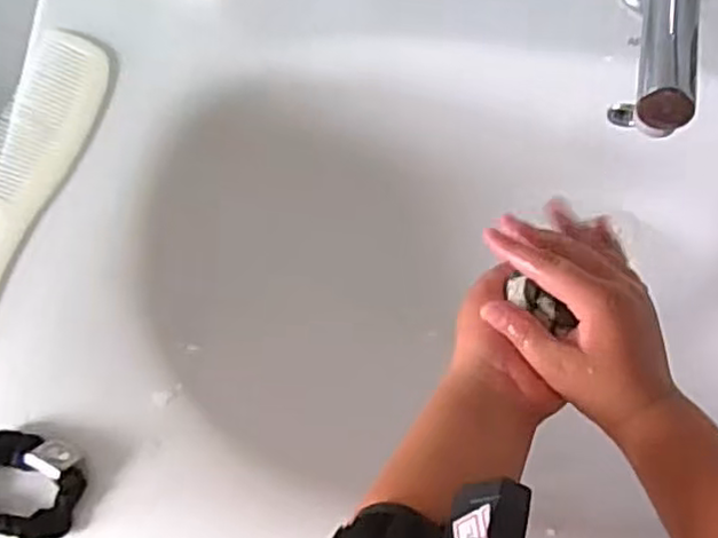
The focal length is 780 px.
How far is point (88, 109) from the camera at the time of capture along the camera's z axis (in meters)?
0.569

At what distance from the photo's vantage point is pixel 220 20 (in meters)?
0.575

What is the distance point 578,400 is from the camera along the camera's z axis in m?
0.412

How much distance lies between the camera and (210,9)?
0.569 m

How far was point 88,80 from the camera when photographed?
571 mm

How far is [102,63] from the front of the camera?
0.572m

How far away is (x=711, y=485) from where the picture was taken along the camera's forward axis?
35.8 cm

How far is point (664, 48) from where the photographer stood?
1.223 ft
